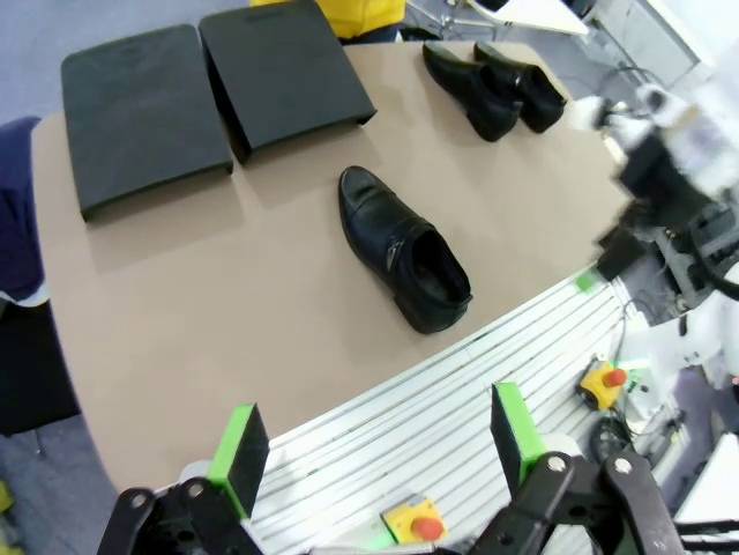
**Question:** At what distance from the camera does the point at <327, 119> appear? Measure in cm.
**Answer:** Somewhere near 58.1 centimeters.

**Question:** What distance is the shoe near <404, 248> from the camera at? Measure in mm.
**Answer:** The depth is 524 millimeters.

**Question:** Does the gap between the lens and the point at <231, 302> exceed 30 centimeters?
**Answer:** yes

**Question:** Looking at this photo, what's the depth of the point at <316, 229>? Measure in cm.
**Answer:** Depth: 58.9 centimeters.

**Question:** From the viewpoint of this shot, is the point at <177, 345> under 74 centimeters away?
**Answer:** yes

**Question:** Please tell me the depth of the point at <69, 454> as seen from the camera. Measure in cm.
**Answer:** Roughly 103.4 centimeters.

